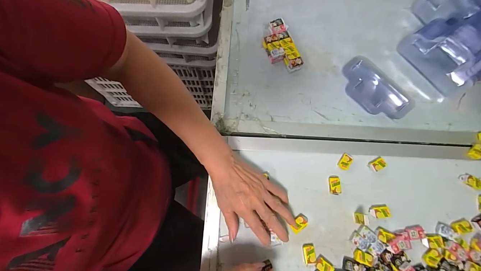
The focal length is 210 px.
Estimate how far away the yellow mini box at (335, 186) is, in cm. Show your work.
Endpoints: (333, 175), (335, 194)
Physical size ≈ 3.3 cm
Size in pixels = √((335 − 333)² + (194 − 175)²) = 19 px
Depth = focal length × physical size / size in pixels = 210 × 3.3 / 19 = 36.5 cm
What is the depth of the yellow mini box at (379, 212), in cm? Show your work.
Endpoints: (369, 212), (389, 211)
Physical size ≈ 3.4 cm
Size in pixels = √((389 − 369)² + (212 − 211)²) = 20 px
Depth = focal length × physical size / size in pixels = 210 × 3.4 / 20 = 35.7 cm
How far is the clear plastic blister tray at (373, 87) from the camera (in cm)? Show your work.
Endpoints: (344, 65), (403, 117)
Physical size ≈ 15.2 cm
Size in pixels = √((403 − 344)² + (117 − 65)²) = 79 px
Depth = focal length × physical size / size in pixels = 210 × 15.2 / 79 = 40.4 cm
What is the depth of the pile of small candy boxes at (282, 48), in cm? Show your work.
Endpoints: (270, 21), (293, 72)
Physical size ≈ 11.2 cm
Size in pixels = √((293 − 270)² + (72 − 21)²) = 56 px
Depth = focal length × physical size / size in pixels = 210 × 11.2 / 56 = 42.0 cm
